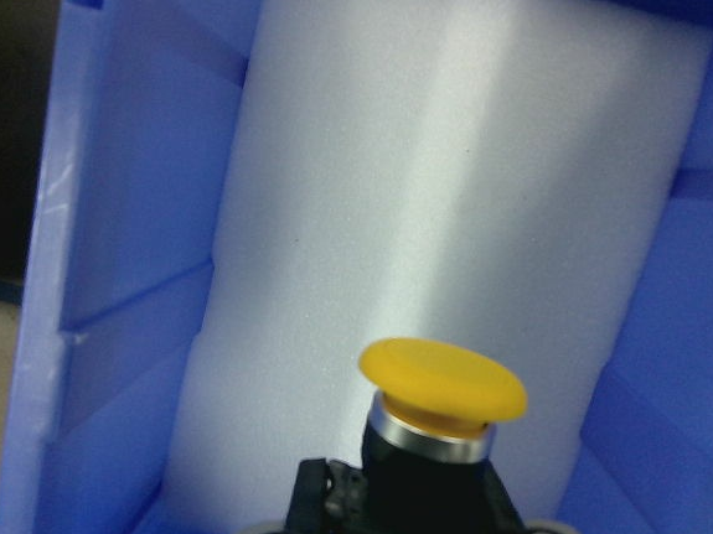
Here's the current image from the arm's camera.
| gripper opening for the yellow button (centimetres) | 4.2 |
| the yellow button depth from viewpoint (centimetres) | 13.7 |
